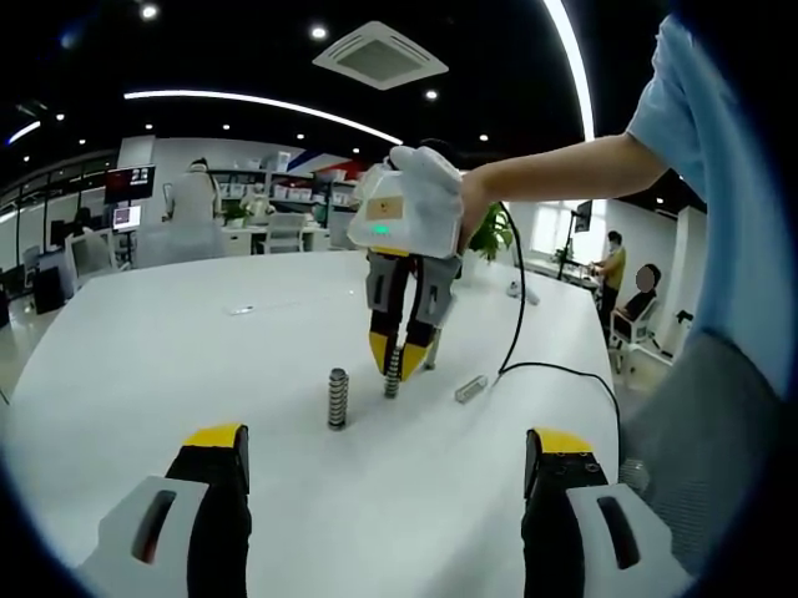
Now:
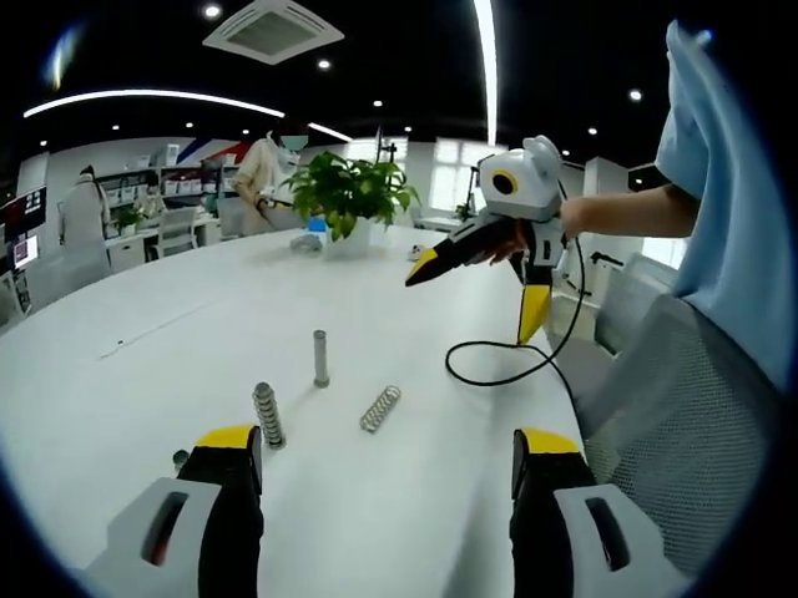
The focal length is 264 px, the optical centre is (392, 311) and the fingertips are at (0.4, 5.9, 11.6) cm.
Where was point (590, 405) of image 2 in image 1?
[632, 428]
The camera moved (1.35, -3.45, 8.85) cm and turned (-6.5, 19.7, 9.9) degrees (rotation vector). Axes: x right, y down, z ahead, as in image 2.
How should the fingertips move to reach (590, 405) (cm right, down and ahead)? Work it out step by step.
In image 1: (632, 428)
Lens distortion: too large to triangulate
Estimated depth ~ 21.8 cm
Right of the camera ~ 22.0 cm
Down from the camera ~ 10.5 cm
Offset = (right, down, depth) - fingertips = (22.0, 10.5, 21.8) - (0.4, 5.9, 11.6) = (21.6, 4.6, 10.2) cm
Would the fingertips close on that exact spot? no
